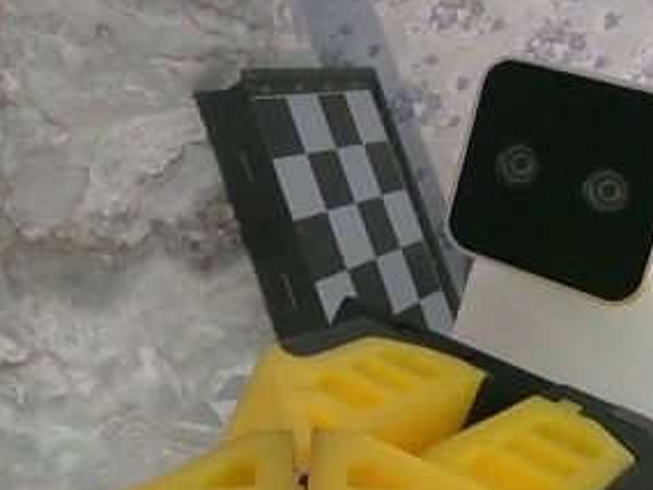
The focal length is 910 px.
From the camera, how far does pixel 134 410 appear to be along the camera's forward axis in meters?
0.461

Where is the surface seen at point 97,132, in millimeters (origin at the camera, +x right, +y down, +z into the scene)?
(-127, -63, 492)

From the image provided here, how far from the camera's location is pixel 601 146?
17.7cm

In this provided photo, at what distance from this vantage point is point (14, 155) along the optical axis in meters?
0.439

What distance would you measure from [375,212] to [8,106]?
28.0 cm

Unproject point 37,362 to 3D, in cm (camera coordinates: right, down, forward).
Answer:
(-13.4, 5.4, 42.0)

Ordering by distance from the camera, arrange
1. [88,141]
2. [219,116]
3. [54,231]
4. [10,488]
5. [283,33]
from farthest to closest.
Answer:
[283,33] > [219,116] > [88,141] > [54,231] > [10,488]

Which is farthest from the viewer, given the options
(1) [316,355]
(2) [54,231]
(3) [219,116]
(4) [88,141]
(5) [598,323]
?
(3) [219,116]

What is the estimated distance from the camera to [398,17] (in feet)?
2.531

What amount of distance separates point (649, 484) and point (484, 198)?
7.1 cm

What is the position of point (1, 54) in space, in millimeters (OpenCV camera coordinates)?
(-168, -98, 450)

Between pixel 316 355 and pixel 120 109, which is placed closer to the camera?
pixel 316 355

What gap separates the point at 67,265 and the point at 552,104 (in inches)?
12.74

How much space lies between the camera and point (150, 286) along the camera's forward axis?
0.495 metres

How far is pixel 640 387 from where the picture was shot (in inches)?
7.27

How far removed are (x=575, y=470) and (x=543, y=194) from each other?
0.217 ft

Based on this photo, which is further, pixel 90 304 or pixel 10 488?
pixel 90 304

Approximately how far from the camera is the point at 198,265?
0.532 meters

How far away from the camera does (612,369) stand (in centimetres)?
18.6

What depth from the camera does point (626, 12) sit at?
0.678 m

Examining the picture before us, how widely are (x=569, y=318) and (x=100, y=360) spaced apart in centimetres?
31.1

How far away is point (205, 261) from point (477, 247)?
1.192ft

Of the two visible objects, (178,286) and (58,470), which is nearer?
(58,470)
